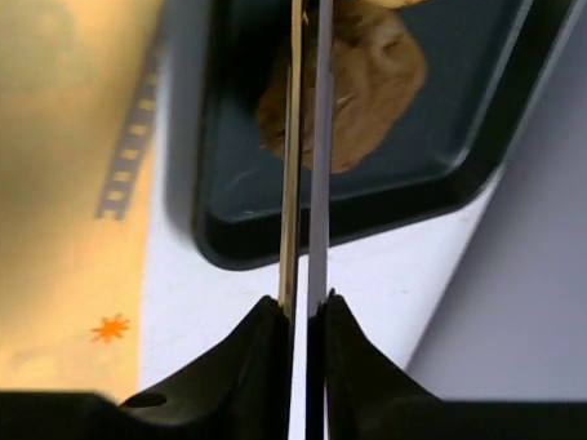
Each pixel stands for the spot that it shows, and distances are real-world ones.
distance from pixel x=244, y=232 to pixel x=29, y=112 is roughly 0.116 meters
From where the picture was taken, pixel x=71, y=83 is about 0.180 meters away.
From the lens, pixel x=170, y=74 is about 0.199 meters away.
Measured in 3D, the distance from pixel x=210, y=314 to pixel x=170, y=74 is 0.150 meters.
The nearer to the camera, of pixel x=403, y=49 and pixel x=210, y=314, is pixel x=403, y=49.
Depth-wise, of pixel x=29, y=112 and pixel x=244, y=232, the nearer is pixel x=29, y=112.
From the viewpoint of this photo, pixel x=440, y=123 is 0.324 meters away.
